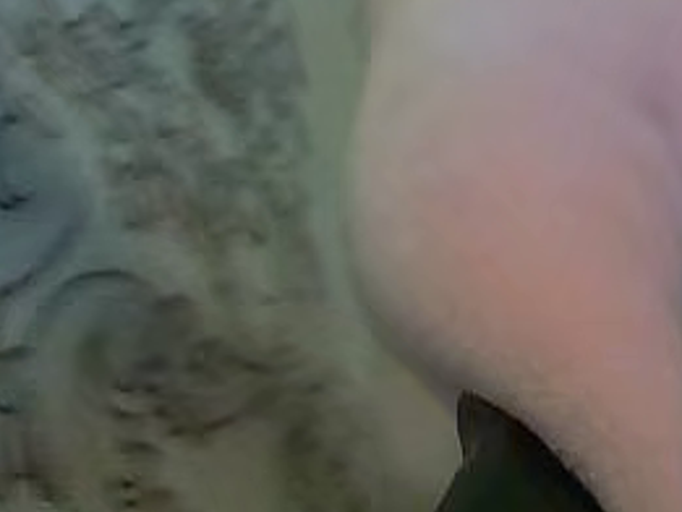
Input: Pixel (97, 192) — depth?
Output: 0.276 m
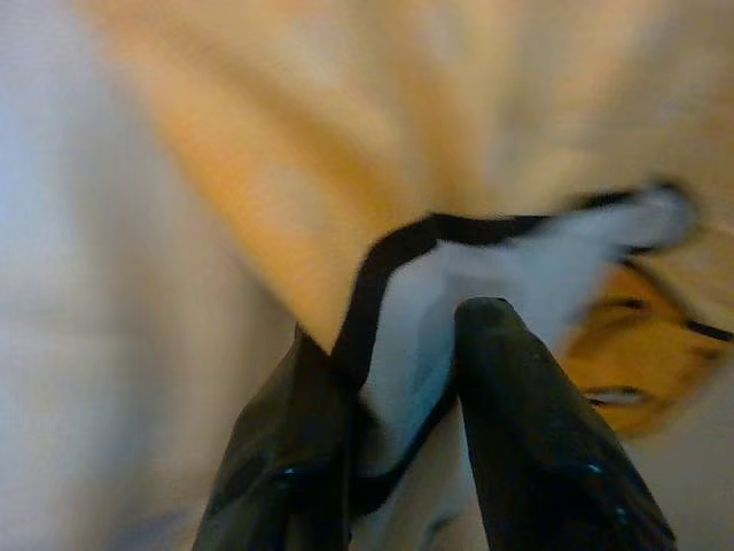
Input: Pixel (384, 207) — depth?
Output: 0.066 m
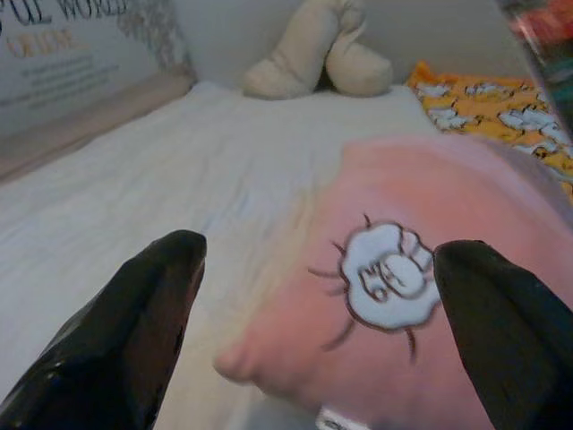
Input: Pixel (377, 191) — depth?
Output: 0.303 m
